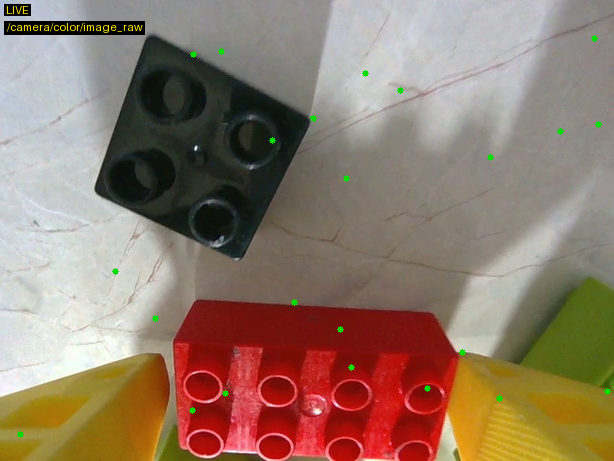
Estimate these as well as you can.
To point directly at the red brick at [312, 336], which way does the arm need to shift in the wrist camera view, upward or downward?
up
